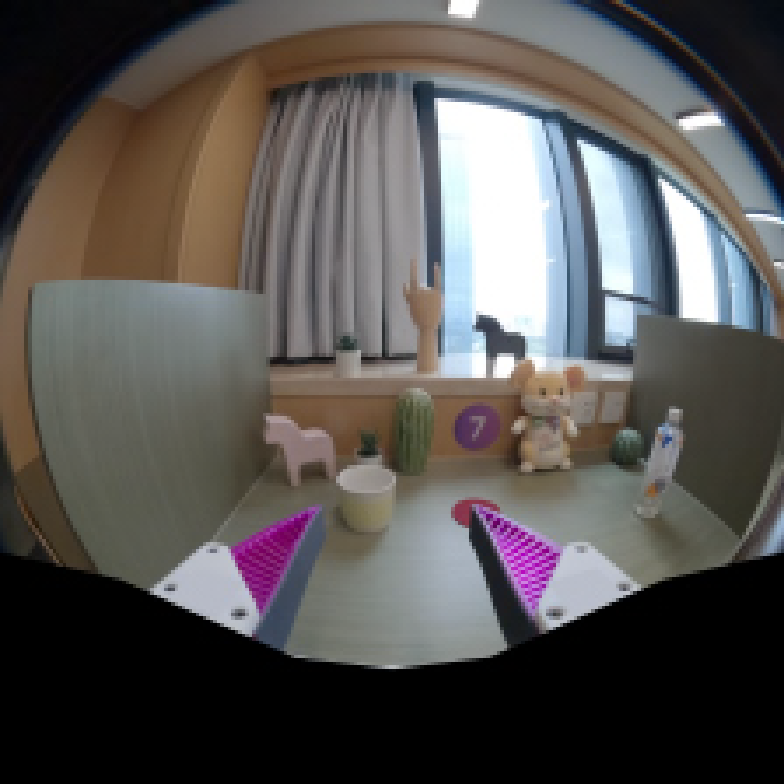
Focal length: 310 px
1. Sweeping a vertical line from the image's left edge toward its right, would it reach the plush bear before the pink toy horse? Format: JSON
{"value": "no"}
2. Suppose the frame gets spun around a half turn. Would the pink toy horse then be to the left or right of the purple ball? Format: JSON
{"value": "right"}
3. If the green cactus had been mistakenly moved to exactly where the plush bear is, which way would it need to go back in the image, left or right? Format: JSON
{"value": "left"}
